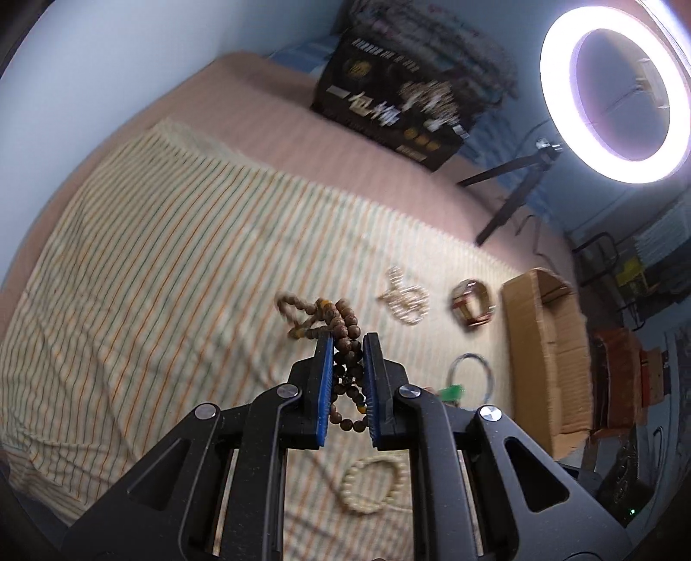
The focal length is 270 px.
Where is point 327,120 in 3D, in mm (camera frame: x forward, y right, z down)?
(353, -29, -228)

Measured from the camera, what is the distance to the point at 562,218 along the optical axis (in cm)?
153.1

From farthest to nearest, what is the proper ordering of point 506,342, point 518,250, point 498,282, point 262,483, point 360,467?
point 518,250
point 498,282
point 506,342
point 360,467
point 262,483

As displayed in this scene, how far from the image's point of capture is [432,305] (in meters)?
0.271

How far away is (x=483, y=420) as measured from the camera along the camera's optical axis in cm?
6.1

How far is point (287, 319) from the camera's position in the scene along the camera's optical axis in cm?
19.8

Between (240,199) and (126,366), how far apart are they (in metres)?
0.183

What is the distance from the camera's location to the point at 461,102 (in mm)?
295

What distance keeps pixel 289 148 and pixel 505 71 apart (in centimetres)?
94.6

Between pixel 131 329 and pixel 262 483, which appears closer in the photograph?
pixel 262 483

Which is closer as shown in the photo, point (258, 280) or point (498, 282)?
point (258, 280)

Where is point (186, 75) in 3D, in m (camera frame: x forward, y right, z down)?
(0.278, -0.254, -0.314)

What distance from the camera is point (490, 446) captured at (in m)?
0.050

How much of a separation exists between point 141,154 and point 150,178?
0.046 metres

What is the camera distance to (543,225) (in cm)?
53.7

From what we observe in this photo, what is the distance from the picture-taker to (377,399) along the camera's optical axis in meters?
0.076

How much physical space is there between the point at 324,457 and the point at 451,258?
26.2 cm
